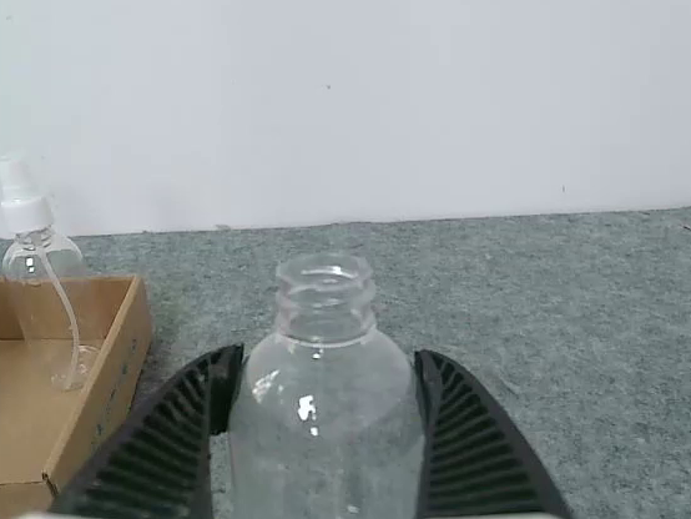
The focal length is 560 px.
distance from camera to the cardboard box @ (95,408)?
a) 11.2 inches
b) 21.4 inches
a
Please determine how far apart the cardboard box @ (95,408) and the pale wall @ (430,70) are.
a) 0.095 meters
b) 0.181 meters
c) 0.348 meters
c
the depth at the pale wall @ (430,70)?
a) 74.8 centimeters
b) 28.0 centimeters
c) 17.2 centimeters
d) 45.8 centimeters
d
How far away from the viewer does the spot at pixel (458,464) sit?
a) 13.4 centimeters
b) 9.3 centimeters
b
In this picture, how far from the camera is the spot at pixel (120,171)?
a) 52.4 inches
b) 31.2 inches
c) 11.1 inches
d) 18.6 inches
d
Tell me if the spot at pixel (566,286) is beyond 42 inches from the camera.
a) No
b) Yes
a
